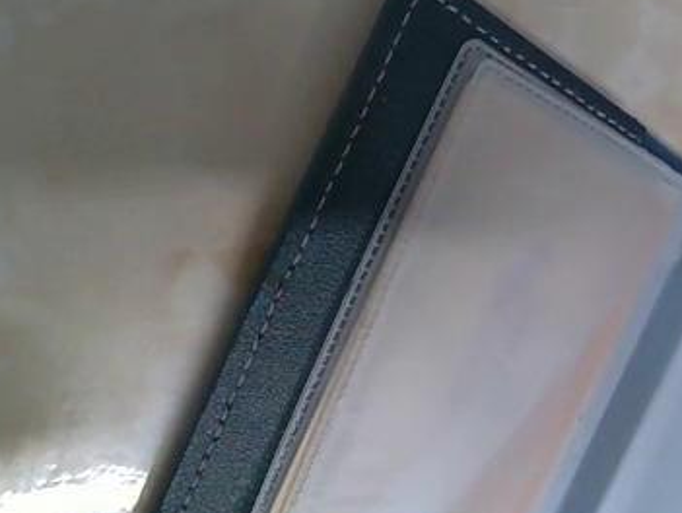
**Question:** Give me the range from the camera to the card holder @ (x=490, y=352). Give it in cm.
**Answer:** Roughly 13.3 centimetres.

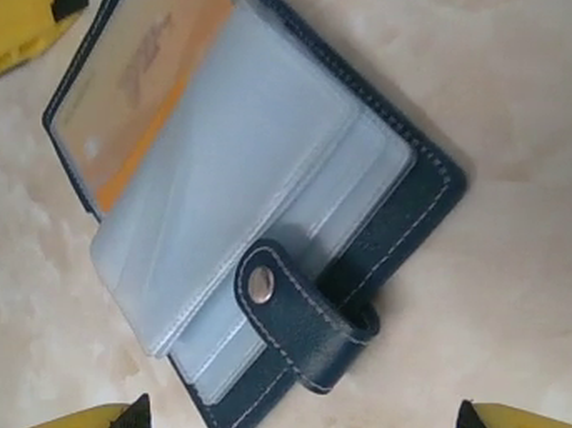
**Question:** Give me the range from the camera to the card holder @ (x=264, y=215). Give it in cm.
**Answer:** Roughly 17.7 centimetres.

